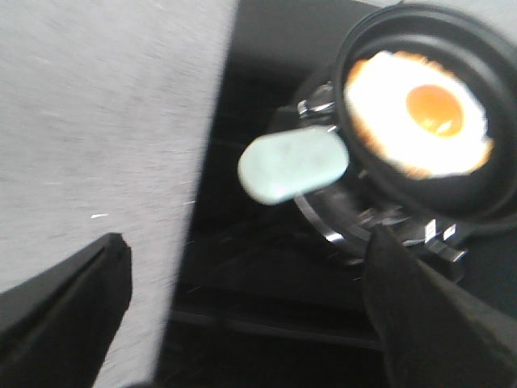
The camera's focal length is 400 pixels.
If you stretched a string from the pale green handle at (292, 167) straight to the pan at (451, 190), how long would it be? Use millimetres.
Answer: From the pale green handle at (292, 167) to the pan at (451, 190) it is 136 millimetres.
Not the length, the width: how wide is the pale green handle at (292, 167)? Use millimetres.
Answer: The pale green handle at (292, 167) is roughly 35 millimetres across.
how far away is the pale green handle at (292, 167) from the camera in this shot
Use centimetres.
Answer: The estimated depth of the pale green handle at (292, 167) from the camera is 19.2 centimetres.
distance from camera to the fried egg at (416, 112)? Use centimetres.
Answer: The fried egg at (416, 112) is at a depth of 27.6 centimetres.
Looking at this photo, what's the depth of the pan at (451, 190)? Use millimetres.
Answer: The estimated depth of the pan at (451, 190) from the camera is 267 millimetres.
